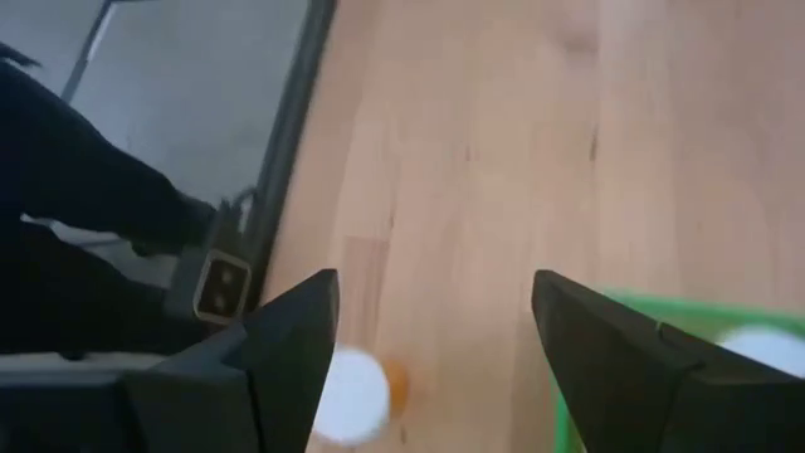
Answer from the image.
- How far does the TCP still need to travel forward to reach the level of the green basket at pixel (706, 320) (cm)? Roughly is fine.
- Around 11 cm to go.
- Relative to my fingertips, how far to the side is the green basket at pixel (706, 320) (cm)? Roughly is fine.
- Approximately 16 cm right.
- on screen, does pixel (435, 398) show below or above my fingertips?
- Pixel (435, 398) appears below the fingertips in the picture.
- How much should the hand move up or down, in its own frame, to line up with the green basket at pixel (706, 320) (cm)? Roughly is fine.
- Go 8 cm down.
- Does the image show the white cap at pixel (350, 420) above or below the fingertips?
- The white cap at pixel (350, 420) appears below the fingertips in the image.
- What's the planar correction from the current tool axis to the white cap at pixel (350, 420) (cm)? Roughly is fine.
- Move the gripper 4 cm left and 10 cm down.
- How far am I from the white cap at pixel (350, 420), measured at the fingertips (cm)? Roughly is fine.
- Estimated at 12 cm.
